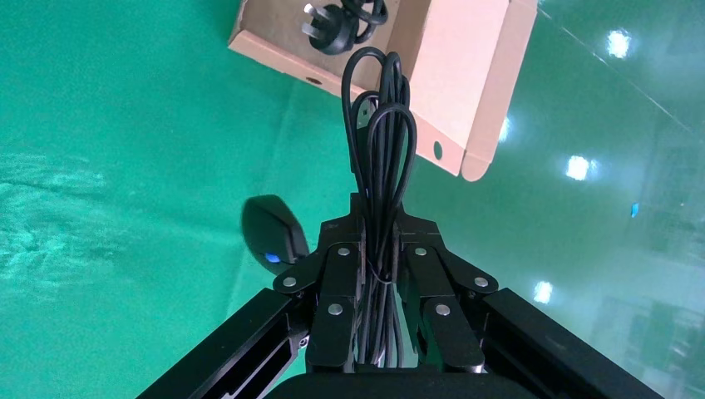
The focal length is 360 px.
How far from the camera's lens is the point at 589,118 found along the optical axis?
65.6 centimetres

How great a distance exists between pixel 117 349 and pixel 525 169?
0.599m

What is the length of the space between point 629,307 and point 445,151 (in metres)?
0.734

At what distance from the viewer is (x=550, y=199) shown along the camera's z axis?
640 mm

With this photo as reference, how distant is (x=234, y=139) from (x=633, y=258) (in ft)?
2.997

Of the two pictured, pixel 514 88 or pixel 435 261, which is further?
pixel 514 88

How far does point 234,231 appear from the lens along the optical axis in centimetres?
38.5

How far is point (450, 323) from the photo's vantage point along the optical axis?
8.5 centimetres

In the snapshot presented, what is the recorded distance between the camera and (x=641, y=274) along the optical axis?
861 millimetres

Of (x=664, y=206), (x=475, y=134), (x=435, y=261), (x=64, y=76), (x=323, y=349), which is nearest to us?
(x=323, y=349)

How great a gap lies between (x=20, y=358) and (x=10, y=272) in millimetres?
79

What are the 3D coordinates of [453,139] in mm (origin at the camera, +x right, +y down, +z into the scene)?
(135, -88, 496)

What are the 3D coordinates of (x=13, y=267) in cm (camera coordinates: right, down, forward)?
(-28.7, 5.4, 30.3)

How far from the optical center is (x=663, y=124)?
2.595ft

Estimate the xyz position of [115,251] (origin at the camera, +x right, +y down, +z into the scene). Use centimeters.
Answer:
(-22.4, 4.5, 33.6)

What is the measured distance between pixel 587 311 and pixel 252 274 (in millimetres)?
726

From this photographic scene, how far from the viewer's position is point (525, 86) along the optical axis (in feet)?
1.842

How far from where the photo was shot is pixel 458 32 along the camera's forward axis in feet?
1.547

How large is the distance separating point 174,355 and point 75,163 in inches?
8.30

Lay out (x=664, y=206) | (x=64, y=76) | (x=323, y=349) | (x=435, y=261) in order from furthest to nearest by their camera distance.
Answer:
(x=664, y=206) → (x=64, y=76) → (x=435, y=261) → (x=323, y=349)

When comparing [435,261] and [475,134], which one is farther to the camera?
[475,134]

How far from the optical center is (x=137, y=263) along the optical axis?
34.6cm

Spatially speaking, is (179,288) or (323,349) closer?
(323,349)
